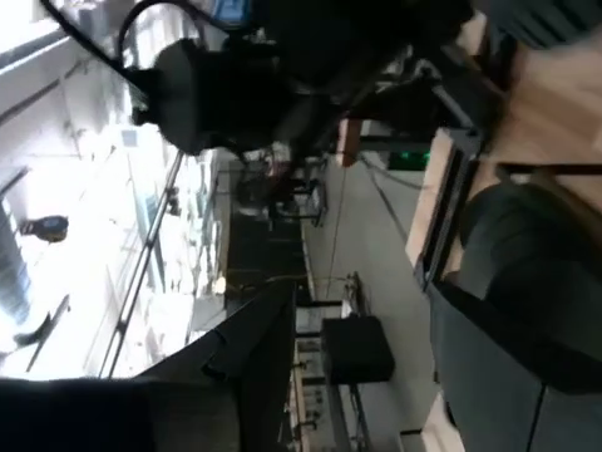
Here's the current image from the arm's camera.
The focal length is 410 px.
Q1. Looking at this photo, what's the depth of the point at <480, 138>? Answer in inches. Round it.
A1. roughly 24 in

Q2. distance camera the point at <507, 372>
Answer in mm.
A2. roughly 65 mm

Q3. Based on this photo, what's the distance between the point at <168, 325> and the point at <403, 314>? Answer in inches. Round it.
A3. roughly 110 in

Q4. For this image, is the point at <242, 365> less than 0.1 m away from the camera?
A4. yes

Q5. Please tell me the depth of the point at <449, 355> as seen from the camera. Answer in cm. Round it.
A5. roughly 9 cm

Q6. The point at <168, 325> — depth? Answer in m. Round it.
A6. roughly 4.76 m

